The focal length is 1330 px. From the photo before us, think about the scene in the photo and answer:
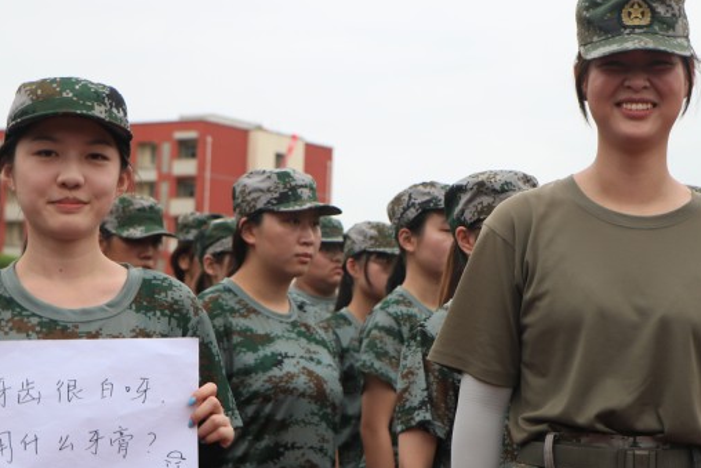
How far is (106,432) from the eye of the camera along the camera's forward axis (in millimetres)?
3576

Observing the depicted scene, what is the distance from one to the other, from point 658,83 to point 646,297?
0.58m

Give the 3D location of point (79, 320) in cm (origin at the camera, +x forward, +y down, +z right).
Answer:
(363, 24, -74)

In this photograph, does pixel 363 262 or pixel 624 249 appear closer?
pixel 624 249

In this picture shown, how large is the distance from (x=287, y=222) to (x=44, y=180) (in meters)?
3.16

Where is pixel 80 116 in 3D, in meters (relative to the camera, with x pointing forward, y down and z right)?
(3.63, -0.32, -0.74)

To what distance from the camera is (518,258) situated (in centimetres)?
364

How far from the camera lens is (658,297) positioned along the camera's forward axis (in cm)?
345

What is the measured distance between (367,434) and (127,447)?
3126 millimetres

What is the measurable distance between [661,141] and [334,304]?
8083 millimetres

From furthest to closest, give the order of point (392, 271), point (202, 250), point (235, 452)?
point (202, 250)
point (392, 271)
point (235, 452)

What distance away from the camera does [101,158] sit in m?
3.74

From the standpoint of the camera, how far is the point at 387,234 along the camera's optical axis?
10.4m

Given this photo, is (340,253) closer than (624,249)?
No

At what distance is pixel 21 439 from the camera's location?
3.50m

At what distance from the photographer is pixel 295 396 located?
609 cm

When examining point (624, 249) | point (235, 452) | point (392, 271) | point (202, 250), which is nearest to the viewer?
point (624, 249)

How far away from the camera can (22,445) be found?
3.49 metres

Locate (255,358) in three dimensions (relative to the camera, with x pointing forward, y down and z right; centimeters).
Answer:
(609, 57, -43)

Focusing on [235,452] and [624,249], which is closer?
[624,249]

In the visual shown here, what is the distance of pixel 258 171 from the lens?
22.8ft

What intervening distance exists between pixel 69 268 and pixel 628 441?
1586 mm

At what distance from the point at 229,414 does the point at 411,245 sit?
382 cm
